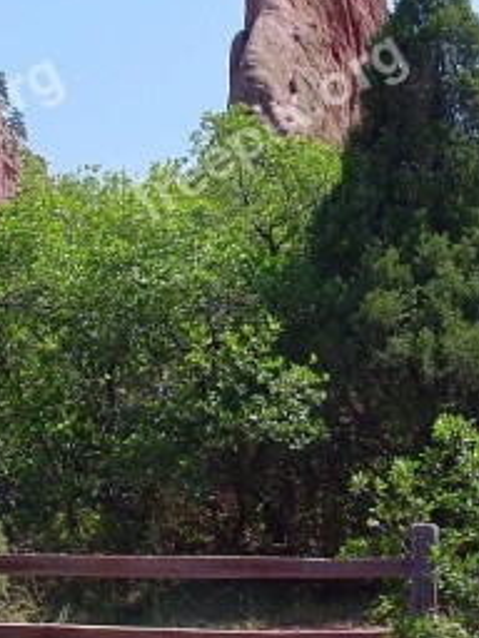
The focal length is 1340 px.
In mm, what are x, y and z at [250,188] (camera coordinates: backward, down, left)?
(-16696, -1636, -140)

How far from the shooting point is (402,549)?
782 cm

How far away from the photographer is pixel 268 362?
12.3 meters

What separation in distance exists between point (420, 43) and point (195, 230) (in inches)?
121

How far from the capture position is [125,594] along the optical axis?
12.6 m

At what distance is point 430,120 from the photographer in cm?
1376

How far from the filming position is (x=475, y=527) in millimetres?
6821

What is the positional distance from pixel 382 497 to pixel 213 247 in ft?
18.7

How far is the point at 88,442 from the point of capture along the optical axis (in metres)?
13.0

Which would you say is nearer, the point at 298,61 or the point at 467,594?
the point at 467,594

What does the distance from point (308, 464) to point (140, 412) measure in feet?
5.81

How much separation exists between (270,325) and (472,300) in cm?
198

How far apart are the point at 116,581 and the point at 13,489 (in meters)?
1.28

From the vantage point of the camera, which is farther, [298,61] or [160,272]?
[298,61]

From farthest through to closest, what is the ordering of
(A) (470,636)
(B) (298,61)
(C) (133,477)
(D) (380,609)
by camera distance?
(B) (298,61) → (C) (133,477) → (D) (380,609) → (A) (470,636)

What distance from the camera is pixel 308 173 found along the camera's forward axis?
1616 centimetres

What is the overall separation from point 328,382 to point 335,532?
1.58 metres

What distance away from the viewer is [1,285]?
13.8 meters

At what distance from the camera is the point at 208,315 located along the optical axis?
1345 cm

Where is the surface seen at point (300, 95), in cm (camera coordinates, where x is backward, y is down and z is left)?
(-3676, -618, -168)

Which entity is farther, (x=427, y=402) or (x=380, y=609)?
(x=427, y=402)

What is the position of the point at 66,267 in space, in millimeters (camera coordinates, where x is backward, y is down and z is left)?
(-13476, -516, 1716)

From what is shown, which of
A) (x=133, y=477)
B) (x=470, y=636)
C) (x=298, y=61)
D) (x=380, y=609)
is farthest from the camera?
(x=298, y=61)
